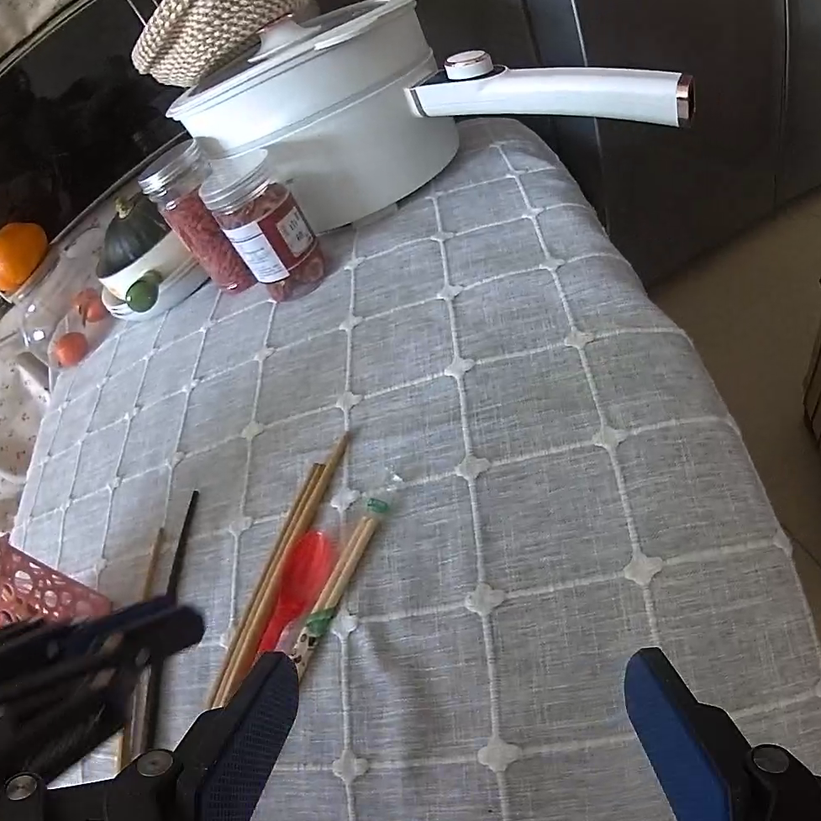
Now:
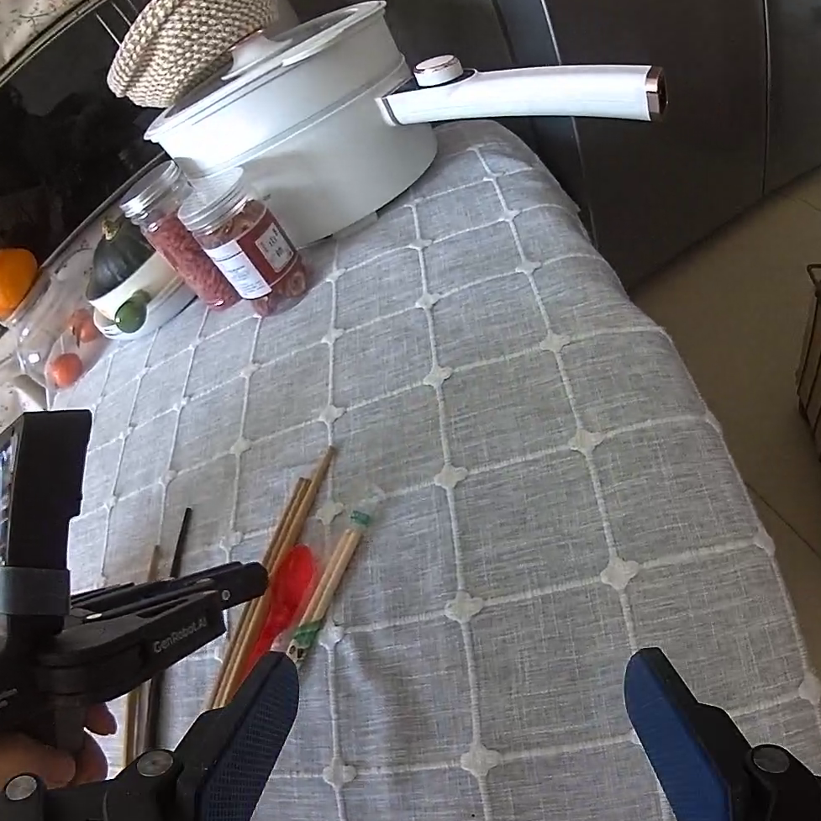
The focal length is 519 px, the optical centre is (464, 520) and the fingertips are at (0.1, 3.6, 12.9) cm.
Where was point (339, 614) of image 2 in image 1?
[353, 603]
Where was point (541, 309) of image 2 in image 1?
[565, 306]
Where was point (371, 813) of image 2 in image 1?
[383, 808]
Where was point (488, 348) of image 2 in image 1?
[511, 341]
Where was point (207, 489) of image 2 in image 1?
[217, 472]
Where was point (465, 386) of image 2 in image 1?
[488, 378]
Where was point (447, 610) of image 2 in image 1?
[467, 601]
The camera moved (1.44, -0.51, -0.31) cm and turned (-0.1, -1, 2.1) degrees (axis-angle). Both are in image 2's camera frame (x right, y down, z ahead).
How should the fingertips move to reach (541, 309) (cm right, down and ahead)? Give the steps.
Same point in image 1: (565, 306)
Lens distortion: significant, but it mostly cancels in the depth
With the camera's turn undone = (565, 306) rotated by (0.1, 1, -2.1) degrees = (567, 300)
Parallax in x = 567 − 541 = 26 px
Pixels from centre = 567 − 464 = 103 px
Depth = (focal length × move right − pixels from centre × move ahead) / parallax = (519 × 1.44 − 103 × (-0.31)) / 26 = (747.36 − (-31.93)) / 26 = 779.29 / 26 = 30.0 cm
Right of the camera ≈ 4.8 cm
Down from the camera ≈ -13.0 cm
From the fingertips = (right, down, depth) − fingertips = (4.8, -13.0, 30.0) − (0.1, 3.6, 12.9) = (4.7, -16.6, 17.1) cm
Between the fingers? no
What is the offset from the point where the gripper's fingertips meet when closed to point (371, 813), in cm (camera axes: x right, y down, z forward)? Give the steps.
Same point in image 1: (383, 808)
Lens distortion: too large to triangulate
Depth ≈ 20.5 cm
Right of the camera ≈ -4.2 cm
Down from the camera ≈ 13.3 cm
From the fingertips = (right, down, depth) − fingertips = (-4.2, 13.3, 20.5) − (0.1, 3.6, 12.9) = (-4.3, 9.7, 7.6) cm
Between the fingers? no
